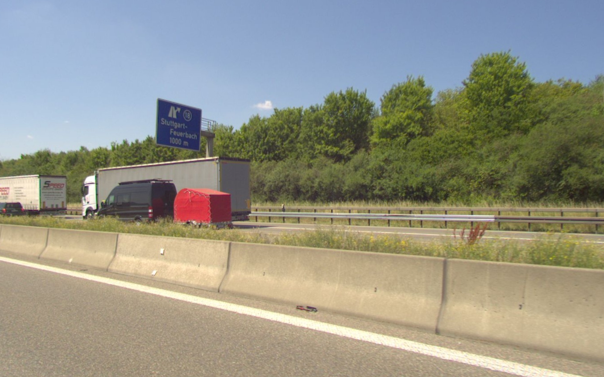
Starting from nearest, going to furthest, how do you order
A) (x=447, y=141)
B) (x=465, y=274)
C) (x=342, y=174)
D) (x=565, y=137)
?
(x=465, y=274) → (x=565, y=137) → (x=447, y=141) → (x=342, y=174)

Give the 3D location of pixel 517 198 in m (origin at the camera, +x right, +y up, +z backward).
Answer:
(14.84, -0.70, -32.39)

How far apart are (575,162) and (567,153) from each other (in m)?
0.77

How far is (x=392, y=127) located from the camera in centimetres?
4319

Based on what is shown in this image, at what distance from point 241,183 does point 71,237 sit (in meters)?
15.5

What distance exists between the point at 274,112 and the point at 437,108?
64.0 ft

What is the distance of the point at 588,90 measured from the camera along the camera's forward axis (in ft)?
131

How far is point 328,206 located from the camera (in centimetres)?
3566

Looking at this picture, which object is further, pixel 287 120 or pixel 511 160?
pixel 287 120

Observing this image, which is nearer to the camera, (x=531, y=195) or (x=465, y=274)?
(x=465, y=274)

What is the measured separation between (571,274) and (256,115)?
5473 cm

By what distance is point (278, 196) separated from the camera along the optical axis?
151ft

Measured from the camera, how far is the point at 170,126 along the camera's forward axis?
112 feet

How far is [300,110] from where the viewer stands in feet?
183

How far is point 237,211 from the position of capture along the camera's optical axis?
2097cm

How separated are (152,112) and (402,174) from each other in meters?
20.6

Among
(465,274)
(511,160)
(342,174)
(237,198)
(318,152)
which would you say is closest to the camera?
(465,274)

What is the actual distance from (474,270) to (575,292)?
36.0 inches

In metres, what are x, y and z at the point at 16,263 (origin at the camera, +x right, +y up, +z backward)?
(-7.14, -1.82, -10.52)

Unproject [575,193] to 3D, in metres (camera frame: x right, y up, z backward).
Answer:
(17.79, -0.34, -30.84)

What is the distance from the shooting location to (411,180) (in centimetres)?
3541

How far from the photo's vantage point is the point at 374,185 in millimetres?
38863

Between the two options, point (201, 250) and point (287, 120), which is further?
point (287, 120)
